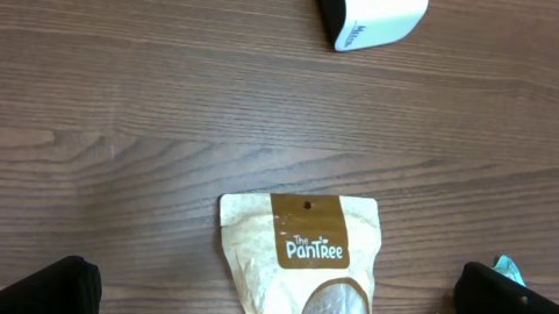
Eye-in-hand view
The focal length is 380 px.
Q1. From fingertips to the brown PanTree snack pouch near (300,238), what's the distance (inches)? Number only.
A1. 8.9

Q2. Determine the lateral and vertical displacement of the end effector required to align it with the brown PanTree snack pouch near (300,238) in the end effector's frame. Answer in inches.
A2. right 0.8, down 5.4

